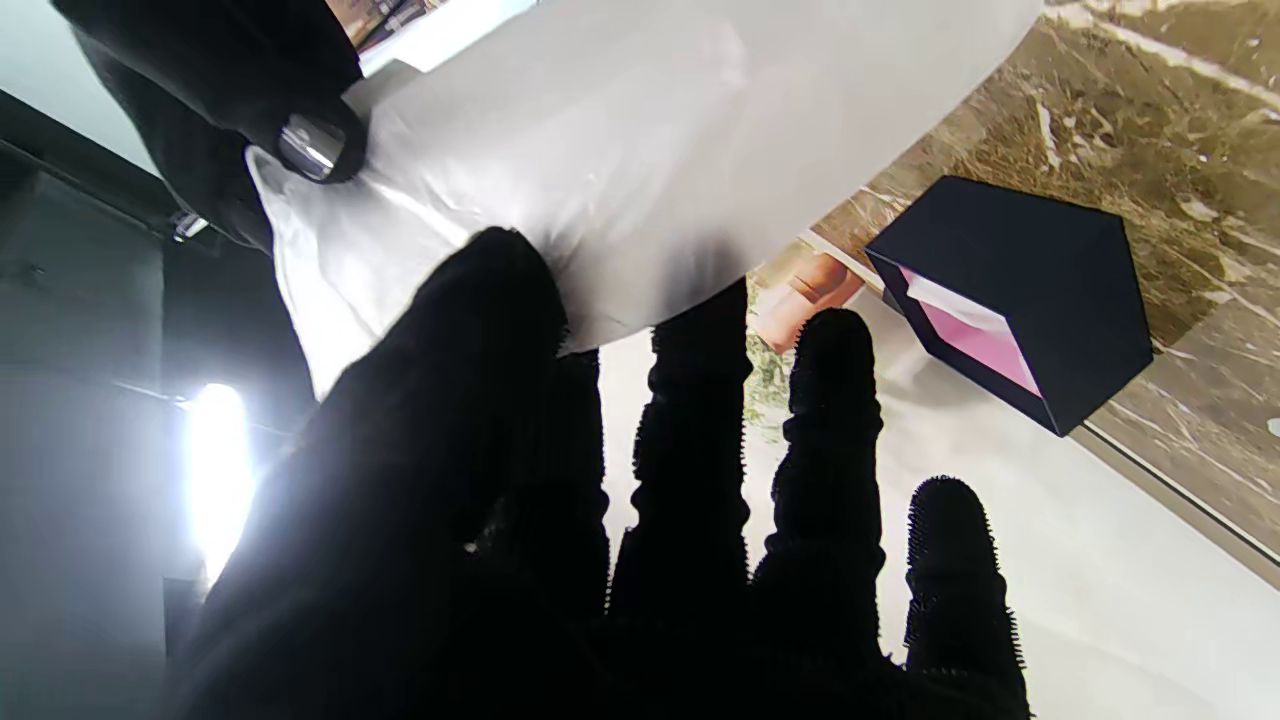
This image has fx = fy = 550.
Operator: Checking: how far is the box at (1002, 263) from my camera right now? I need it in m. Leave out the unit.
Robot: 0.298
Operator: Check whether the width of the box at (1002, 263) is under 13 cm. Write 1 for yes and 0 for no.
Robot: 0
